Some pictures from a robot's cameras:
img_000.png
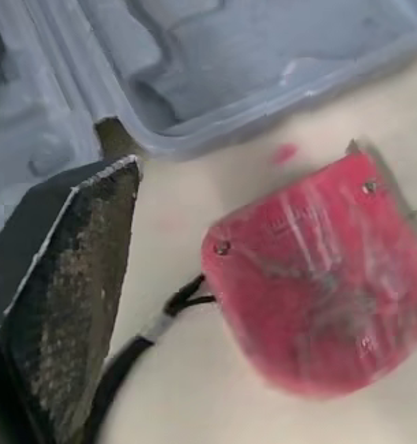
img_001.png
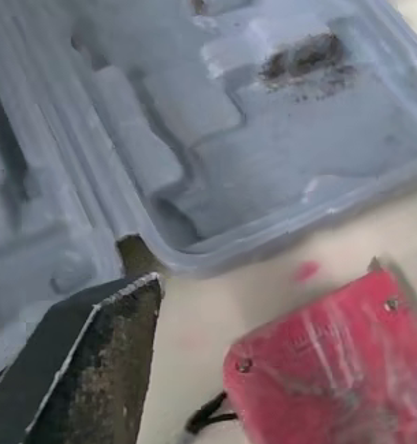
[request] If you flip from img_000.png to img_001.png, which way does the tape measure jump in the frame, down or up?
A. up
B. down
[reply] B.
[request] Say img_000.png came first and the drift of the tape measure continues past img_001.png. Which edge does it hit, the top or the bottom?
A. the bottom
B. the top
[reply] A.
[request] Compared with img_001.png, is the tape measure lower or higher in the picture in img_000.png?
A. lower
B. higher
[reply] B.
